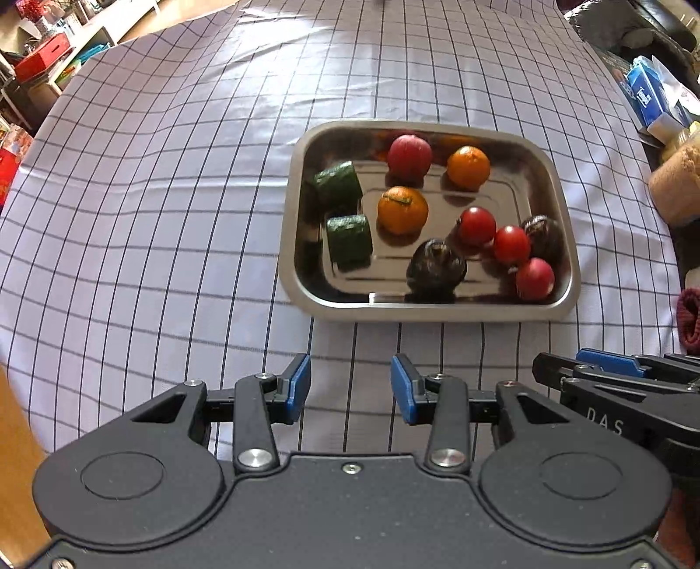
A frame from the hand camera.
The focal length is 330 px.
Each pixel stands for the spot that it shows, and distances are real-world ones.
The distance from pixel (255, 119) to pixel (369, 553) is 15.3 inches.
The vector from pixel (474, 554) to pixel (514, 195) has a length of 13.0 inches.
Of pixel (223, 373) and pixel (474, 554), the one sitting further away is pixel (223, 373).
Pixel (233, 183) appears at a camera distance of 11.9 inches.
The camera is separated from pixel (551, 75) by 14.4 inches.
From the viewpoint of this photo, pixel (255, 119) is 12.9 inches away.
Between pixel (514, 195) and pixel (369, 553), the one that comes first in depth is pixel (369, 553).
